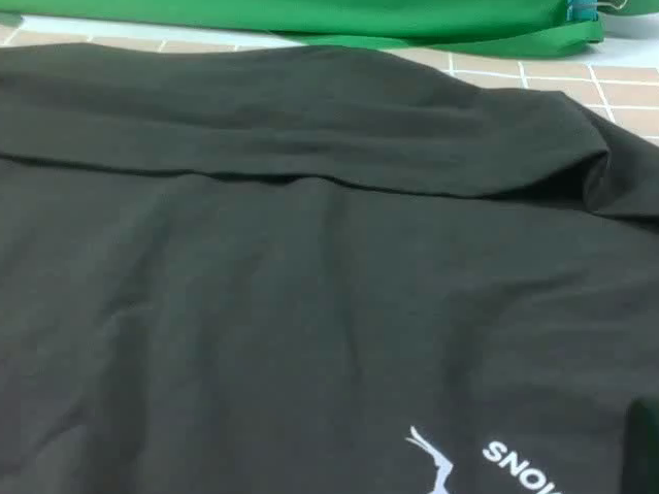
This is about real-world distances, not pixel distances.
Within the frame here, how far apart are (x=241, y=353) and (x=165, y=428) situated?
0.152 ft

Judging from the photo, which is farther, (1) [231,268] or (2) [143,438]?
(1) [231,268]

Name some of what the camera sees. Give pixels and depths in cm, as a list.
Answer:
- sleeve [204,129]: 51.5 cm

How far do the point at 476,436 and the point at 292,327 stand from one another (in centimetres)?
9.1

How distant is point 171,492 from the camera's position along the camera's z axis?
1.047 feet

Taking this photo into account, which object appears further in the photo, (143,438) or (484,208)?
(484,208)

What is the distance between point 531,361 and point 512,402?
1.00 inches

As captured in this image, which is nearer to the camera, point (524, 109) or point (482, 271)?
point (482, 271)

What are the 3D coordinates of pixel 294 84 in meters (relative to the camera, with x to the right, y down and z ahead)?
(-0.021, -0.097, 0.555)

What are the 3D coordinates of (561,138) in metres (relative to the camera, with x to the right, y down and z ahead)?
(0.123, -0.057, 0.485)

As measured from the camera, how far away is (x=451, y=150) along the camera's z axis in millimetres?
498

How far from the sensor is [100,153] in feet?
1.618

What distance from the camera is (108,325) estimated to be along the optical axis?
387 mm

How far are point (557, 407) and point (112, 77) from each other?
1.098ft

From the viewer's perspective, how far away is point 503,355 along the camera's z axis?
0.375 m

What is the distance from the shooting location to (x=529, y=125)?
0.503 m

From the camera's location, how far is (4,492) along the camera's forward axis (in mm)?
319

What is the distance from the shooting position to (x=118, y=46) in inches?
23.66
